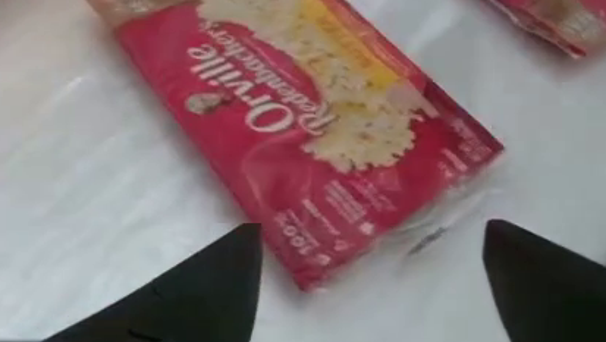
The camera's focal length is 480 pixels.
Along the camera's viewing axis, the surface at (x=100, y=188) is 0.173 meters out.
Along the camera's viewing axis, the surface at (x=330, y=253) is 0.154 meters out.
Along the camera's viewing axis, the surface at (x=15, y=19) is 0.209 meters out.
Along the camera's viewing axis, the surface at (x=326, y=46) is 0.208 meters out.
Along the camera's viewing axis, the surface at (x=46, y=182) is 0.171 meters out.
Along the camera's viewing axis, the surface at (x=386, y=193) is 0.170 meters out.
